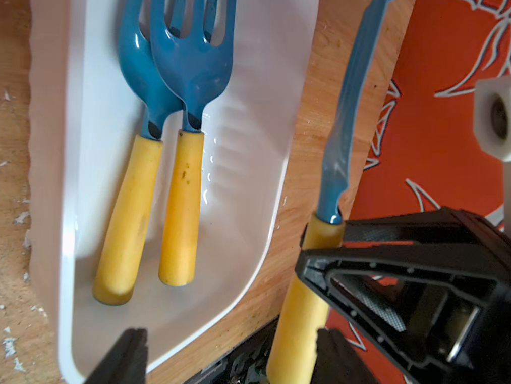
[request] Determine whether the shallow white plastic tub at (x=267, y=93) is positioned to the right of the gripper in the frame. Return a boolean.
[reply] True
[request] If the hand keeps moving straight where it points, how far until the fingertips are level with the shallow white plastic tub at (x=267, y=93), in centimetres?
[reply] Approximately 17.5 centimetres.
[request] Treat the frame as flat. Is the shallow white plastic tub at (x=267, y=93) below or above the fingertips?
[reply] Above.
